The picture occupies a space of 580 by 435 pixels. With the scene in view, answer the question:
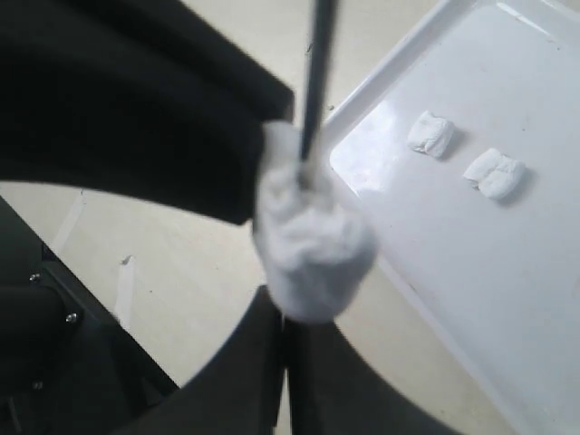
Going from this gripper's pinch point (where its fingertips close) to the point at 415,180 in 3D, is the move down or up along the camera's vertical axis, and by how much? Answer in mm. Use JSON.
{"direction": "up", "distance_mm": 44}

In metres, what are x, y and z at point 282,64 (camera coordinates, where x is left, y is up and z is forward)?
(0.005, 0.114, 0.380)

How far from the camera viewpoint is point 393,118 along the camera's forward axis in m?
0.322

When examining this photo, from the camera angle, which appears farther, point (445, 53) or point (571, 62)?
point (445, 53)

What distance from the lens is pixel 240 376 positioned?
2.93 inches

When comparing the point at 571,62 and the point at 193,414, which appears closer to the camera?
the point at 193,414

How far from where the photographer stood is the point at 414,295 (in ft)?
0.943

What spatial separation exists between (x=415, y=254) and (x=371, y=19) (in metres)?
0.185

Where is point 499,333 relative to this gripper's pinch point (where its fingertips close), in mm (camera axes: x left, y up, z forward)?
(-123, -47, 141)

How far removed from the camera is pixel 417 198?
0.986 feet

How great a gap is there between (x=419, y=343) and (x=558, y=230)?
0.105 metres

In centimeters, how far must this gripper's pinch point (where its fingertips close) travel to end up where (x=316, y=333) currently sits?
3.1

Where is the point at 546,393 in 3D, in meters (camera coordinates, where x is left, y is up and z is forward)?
(-0.140, -0.106, 0.245)

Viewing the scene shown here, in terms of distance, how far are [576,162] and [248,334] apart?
248 mm

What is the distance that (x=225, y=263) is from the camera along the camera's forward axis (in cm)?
36.5

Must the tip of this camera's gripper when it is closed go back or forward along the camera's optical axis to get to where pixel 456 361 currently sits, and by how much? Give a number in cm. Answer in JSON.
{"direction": "forward", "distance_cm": 15.0}

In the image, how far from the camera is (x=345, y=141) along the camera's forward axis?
33.6cm

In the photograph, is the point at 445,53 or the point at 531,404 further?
the point at 445,53

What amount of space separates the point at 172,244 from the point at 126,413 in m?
0.151

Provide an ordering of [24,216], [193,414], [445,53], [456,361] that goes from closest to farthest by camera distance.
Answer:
1. [193,414]
2. [456,361]
3. [445,53]
4. [24,216]

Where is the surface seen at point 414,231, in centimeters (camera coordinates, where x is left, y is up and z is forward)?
(-8.3, -2.2, 29.7)

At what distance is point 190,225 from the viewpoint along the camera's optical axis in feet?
1.283

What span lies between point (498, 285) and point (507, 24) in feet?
0.554

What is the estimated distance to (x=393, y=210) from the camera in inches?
12.07

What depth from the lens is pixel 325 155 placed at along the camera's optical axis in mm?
341

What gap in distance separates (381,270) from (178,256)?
182 mm

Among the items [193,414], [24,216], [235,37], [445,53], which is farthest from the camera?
[24,216]
